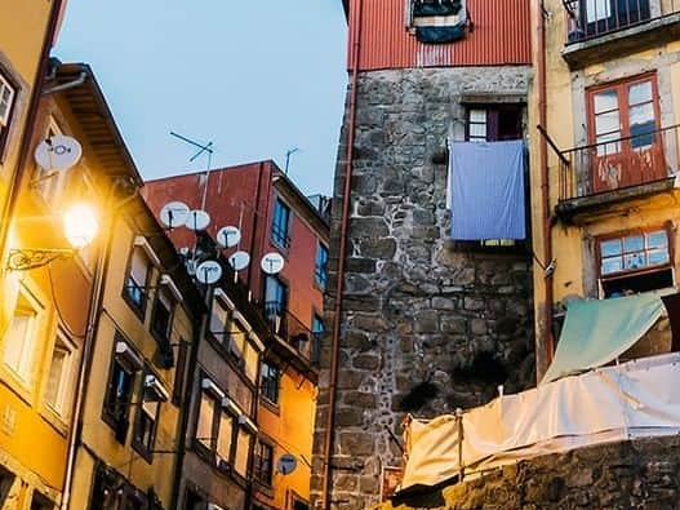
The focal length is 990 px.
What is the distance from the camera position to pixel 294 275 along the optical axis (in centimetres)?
3411

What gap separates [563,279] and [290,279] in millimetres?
18181

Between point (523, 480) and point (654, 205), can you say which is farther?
point (654, 205)

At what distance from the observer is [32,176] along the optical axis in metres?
15.9

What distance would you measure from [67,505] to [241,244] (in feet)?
48.4

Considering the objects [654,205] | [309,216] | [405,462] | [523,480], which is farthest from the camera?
[309,216]

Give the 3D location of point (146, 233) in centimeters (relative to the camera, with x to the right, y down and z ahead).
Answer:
(-414, -48, 2200)

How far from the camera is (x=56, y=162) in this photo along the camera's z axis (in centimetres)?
1507

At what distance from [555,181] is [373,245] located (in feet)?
12.2

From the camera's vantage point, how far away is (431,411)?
17.2 meters

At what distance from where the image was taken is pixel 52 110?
16.8 metres

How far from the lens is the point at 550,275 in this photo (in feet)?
54.0

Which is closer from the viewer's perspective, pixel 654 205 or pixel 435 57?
pixel 654 205

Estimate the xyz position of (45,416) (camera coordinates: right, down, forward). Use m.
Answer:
(-4.87, 2.69, 17.22)

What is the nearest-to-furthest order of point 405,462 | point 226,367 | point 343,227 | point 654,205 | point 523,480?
1. point 523,480
2. point 405,462
3. point 654,205
4. point 343,227
5. point 226,367

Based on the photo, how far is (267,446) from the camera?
102 feet

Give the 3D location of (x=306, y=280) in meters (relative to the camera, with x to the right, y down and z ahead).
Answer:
(-1.12, 0.90, 34.92)

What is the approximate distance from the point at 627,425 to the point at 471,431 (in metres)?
2.28

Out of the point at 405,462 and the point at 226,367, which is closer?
the point at 405,462

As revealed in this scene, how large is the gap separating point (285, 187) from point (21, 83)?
19.0 meters

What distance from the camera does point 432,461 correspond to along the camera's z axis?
12.5 meters

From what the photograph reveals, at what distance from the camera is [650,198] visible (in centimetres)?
1587

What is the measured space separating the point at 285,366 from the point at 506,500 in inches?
872
